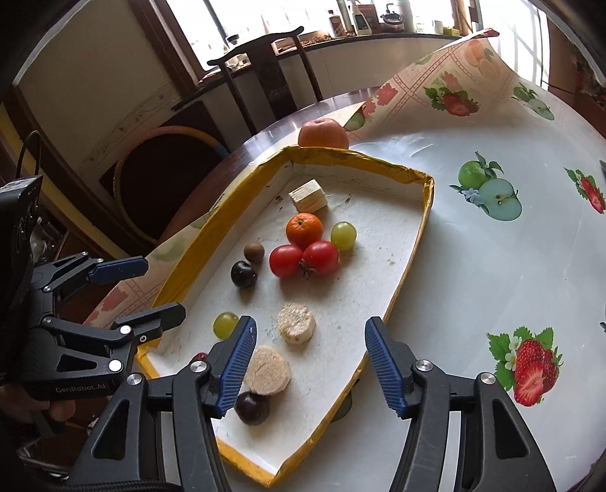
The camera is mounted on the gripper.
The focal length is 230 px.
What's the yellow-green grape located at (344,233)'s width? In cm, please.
2.3
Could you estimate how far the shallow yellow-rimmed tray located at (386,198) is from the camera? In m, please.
0.232
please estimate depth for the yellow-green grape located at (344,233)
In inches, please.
8.0
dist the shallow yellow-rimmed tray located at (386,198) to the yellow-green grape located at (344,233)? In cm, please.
7.2
